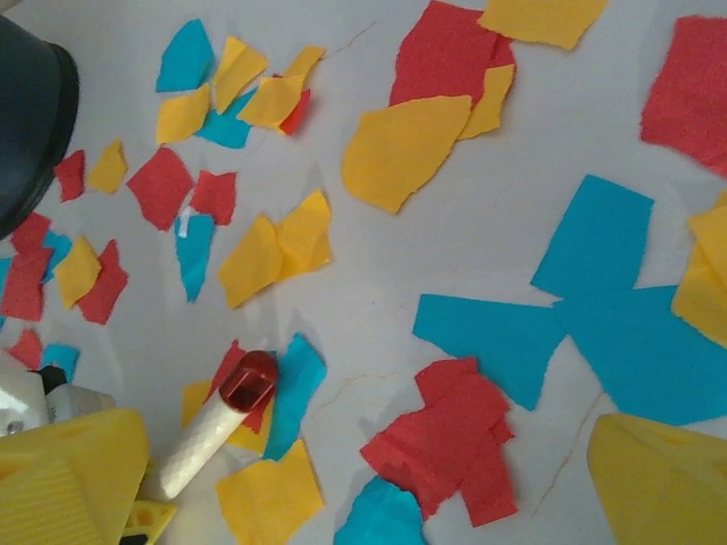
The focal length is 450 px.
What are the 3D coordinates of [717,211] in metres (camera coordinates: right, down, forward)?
(0.143, -0.024, 0.177)

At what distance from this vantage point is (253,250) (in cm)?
28.4

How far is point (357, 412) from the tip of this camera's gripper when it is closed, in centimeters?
14.0

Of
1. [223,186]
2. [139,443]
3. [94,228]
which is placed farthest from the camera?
[94,228]

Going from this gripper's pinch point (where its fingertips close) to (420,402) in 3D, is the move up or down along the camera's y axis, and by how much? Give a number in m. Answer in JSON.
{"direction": "down", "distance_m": 0.029}

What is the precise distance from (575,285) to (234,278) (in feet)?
0.649

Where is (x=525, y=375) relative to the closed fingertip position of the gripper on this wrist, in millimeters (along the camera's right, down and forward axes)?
(71, 12, 102)

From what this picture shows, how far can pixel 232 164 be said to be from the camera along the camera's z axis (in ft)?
1.028

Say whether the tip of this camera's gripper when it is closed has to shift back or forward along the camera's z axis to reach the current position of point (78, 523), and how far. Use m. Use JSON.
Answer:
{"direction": "back", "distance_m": 0.019}

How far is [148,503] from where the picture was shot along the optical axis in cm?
24.6

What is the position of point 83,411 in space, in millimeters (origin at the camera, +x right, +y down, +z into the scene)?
(-117, 59, 186)

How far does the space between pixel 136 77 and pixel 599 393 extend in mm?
430

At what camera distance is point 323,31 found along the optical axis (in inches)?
11.94

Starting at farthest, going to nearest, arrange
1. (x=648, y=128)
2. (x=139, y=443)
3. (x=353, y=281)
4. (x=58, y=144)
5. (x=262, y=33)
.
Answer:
(x=58, y=144) > (x=262, y=33) > (x=353, y=281) > (x=648, y=128) > (x=139, y=443)

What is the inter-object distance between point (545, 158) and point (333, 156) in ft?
0.403

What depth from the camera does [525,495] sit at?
0.186m

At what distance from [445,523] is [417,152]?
18.5 cm

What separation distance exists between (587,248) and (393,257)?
3.68 inches

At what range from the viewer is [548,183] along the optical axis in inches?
8.31

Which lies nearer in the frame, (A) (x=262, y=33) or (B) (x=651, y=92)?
(B) (x=651, y=92)

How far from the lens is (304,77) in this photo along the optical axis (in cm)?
29.9

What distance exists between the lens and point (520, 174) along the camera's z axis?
21.8 cm

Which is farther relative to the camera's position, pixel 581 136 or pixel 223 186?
pixel 223 186

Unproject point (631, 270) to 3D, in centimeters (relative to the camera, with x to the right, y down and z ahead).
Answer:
(11.4, -0.1, 18.7)

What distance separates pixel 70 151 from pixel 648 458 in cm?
49.2

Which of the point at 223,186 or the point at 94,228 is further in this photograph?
the point at 94,228

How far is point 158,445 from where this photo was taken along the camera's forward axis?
28.4cm
